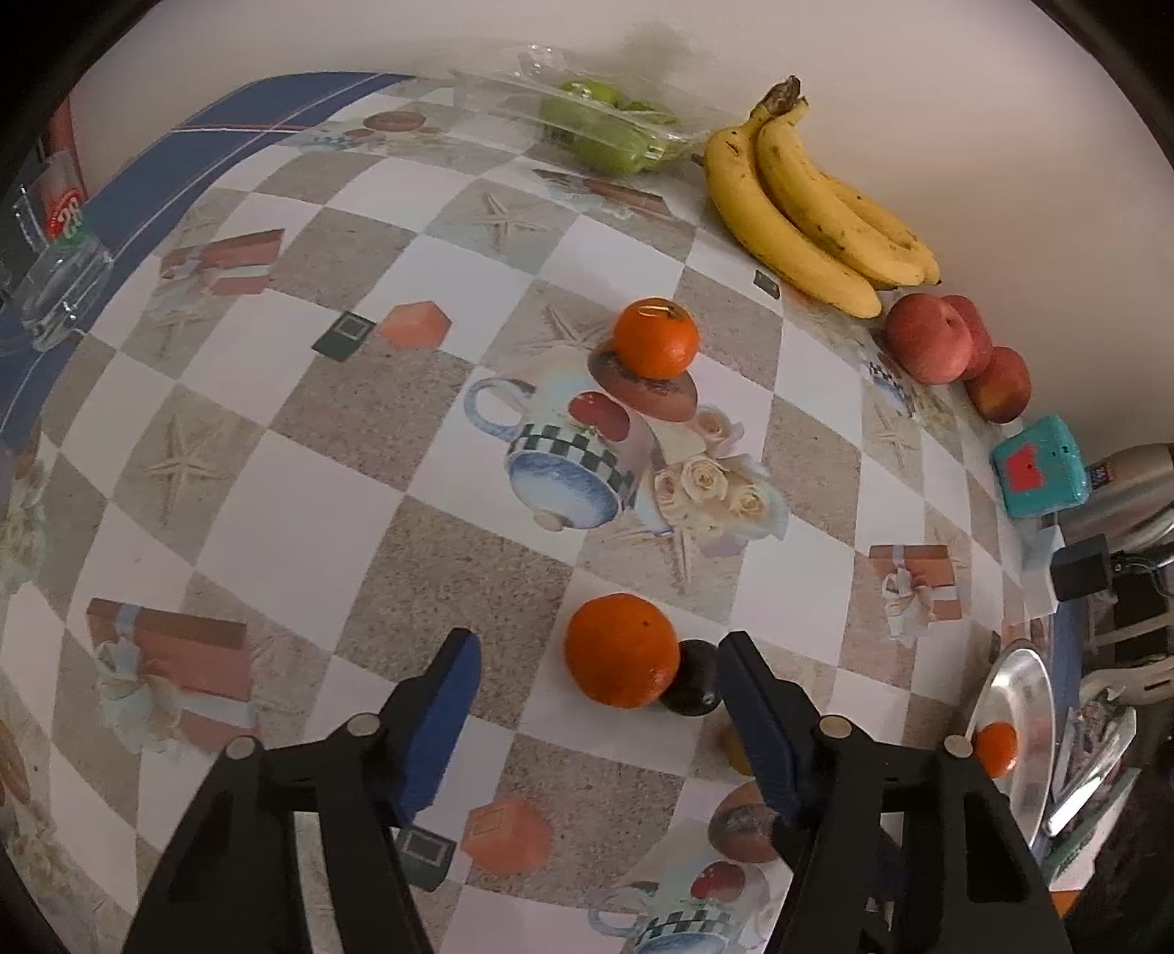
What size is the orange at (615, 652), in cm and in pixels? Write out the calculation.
True span ≈ 3.5 cm
Edges: (568, 668), (674, 633)
Apparent span = √((674 − 568)² + (668 − 633)²) = 112 px
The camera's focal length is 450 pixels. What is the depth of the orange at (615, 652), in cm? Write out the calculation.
Distance from the camera = focal length × true span ÷ apparent span = 450 × 3.5 ÷ 112 = 14.1 cm
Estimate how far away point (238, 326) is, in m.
0.146
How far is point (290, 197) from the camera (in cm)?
16.8
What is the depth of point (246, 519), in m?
0.130
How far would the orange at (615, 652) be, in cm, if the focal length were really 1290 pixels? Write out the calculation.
Distance from the camera = focal length × true span ÷ apparent span = 1290 × 3.5 ÷ 112 = 40.3 cm
